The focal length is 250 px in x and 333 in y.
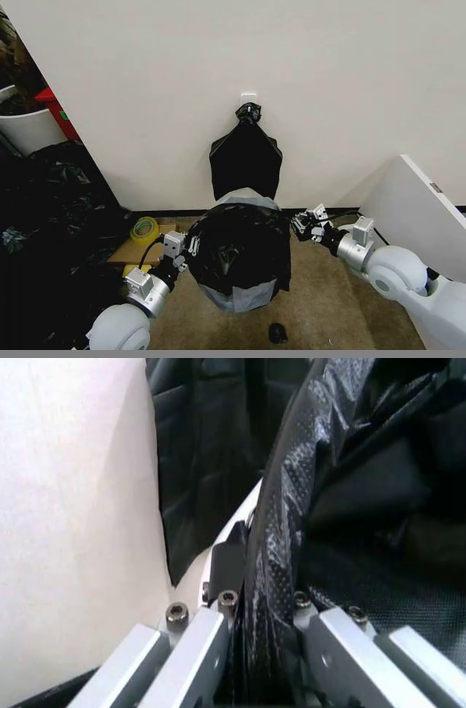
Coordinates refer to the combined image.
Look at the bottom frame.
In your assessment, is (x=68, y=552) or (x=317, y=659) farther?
(x=68, y=552)

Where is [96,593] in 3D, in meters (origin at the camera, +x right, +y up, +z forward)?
(-0.244, -0.081, 0.444)

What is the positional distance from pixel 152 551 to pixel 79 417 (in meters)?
0.202

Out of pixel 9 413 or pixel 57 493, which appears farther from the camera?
pixel 57 493

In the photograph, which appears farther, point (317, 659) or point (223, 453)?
point (223, 453)

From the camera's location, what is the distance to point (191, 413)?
35.6 centimetres

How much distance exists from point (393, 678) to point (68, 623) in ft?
1.681

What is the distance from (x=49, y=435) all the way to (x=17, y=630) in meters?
0.256

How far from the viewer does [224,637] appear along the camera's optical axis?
0.085 meters

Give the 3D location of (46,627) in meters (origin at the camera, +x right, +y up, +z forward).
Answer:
(-0.322, -0.123, 0.421)

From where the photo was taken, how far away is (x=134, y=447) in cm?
38.2

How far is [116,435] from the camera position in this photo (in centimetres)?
36.5

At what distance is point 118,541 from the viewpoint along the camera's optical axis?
1.399 ft

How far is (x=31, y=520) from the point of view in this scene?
1.160 feet

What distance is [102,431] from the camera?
0.355 m

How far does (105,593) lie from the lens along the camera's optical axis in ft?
1.481

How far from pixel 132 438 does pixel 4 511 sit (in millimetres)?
186
